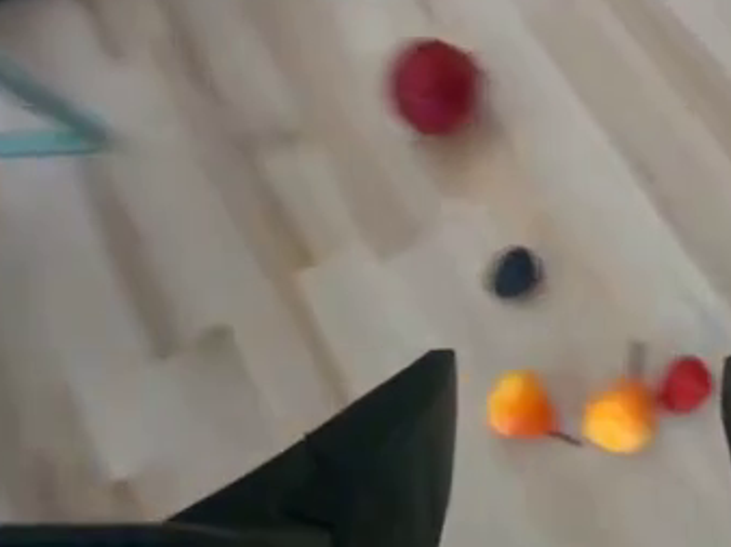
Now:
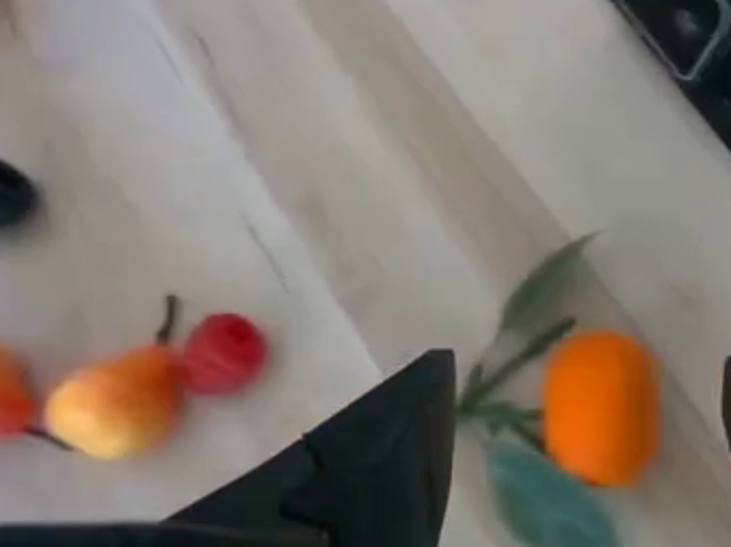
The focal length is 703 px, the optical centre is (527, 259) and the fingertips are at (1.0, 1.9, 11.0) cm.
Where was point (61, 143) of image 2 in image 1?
[552, 236]
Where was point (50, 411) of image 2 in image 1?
[580, 420]
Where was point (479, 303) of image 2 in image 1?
out of view
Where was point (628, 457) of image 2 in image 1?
out of view
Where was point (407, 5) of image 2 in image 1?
out of view
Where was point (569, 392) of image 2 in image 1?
out of view
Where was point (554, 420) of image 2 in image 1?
out of view
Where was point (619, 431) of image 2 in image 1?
out of view
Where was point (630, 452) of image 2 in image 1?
out of view
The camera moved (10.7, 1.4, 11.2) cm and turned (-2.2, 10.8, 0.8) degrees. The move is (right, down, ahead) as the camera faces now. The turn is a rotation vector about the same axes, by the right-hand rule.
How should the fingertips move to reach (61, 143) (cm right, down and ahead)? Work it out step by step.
In image 1: (552, 236)
Lens distortion: small
Corrected for the turn = (552, 236) rotated by (2.2, -10.8, -0.8) degrees = (418, 209)
Parallax in x = 418 - 61 = 357 px
Pixels from centre = 418 - 527 = -109 px
Depth = (focal length * move right - pixels from centre * move ahead) / parallax = (703 * 10.7 - (-109) * 11.2) / 357 = (7522.1 - (-1220.8)) / 357 = 8742.9 / 357 = 24.5 cm
Right of the camera ≈ -16.4 cm
Down from the camera ≈ -4.1 cm
Offset = (right, down, depth) - fingertips = (-16.4, -4.1, 24.5) - (1.0, 1.9, 11.0) = (-17.4, -6.0, 13.5) cm
Between the fingers? no
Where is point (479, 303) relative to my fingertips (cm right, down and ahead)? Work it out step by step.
In image 1: out of view, so can't triangulate
Depth by eye ≈ 23.1 cm
Right of the camera = (x - centre x) * depth / focal length = (479 - 527) * 23.1 / 703 = -1.6 cm
Down from the camera = (y - centre y) * depth / focal length = (303 - 259) * 23.1 / 703 = 1.4 cm
Offset = (right, down, depth) - fingertips = (-1.6, 1.4, 23.1) - (1.0, 1.9, 11.0) = (-2.6, -0.5, 12.1) cm
Between the fingers? no
